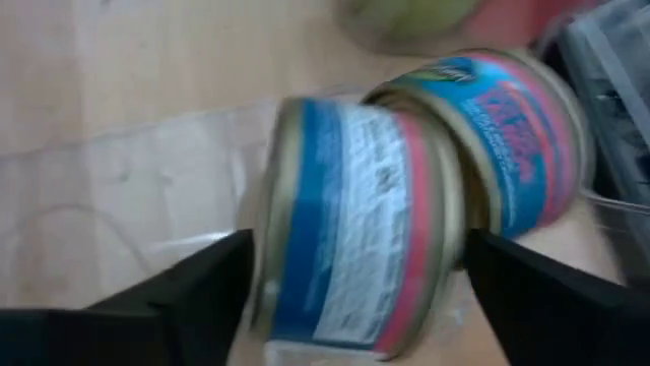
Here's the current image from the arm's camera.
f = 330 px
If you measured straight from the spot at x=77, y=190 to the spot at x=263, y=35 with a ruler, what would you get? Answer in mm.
122
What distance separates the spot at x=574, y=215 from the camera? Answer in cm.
23.2
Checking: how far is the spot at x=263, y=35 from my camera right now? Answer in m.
0.187
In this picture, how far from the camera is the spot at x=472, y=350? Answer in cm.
17.7
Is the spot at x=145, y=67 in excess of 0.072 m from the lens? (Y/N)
Y
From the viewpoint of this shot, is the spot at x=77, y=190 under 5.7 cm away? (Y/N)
N
